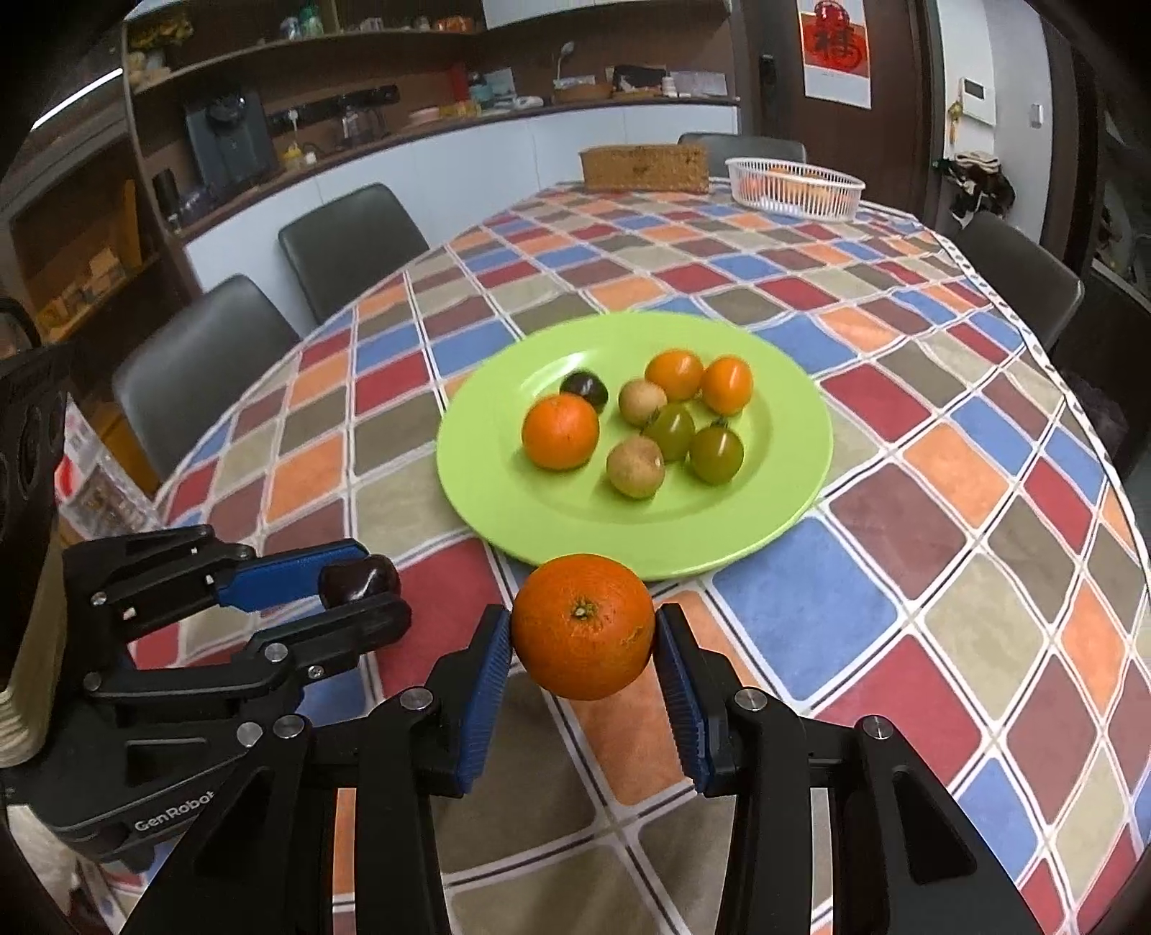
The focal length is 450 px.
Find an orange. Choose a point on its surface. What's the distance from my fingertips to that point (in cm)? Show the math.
Where the fingertips would meet: at (585, 618), depth ≈ 12.9 cm
Orange: at (581, 611), depth ≈ 10.7 cm
Ahead = object depth - fingertip depth = 10.7 - 12.9 = -2.2 cm
Right of the fingertips ≈ -0.1 cm
Down from the fingertips ≈ -0.8 cm
Distance = √(ahead² + right² + down²) = √((-2.2)² + (-0.1)² + (-0.8)²) = 2.3 cm
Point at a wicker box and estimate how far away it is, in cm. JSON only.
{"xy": [669, 167], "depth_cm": 66.8}
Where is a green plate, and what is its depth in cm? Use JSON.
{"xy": [537, 514], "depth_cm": 20.3}
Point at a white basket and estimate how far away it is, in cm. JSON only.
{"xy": [781, 186], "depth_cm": 55.1}
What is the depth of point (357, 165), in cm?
82.6
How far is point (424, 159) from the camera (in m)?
1.019
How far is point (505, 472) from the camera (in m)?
0.227
